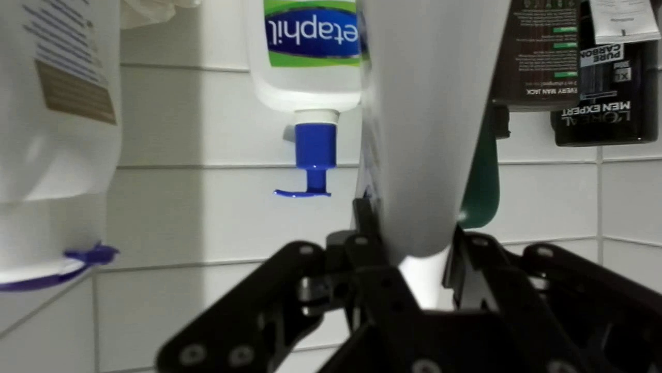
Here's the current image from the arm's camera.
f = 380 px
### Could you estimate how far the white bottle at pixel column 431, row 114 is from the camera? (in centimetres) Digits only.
12.6

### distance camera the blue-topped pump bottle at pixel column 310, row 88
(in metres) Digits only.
0.249

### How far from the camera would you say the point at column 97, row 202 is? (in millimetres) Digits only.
150

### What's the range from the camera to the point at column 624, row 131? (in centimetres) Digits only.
29.7

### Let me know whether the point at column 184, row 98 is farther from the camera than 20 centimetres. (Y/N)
Y.

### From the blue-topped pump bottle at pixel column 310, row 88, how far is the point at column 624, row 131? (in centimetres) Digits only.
24.9

